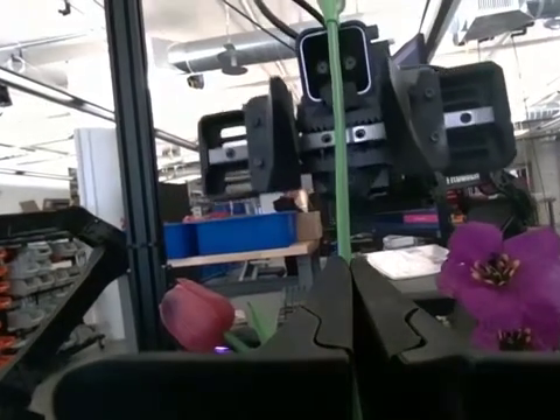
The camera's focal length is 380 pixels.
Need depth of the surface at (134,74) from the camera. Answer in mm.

472 mm.

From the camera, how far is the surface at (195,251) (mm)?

2295 mm.

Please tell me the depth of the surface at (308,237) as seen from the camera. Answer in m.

2.395 m.

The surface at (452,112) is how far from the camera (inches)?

8.1 in.

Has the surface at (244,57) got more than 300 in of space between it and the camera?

No.

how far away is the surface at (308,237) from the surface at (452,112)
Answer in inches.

86.7 in.

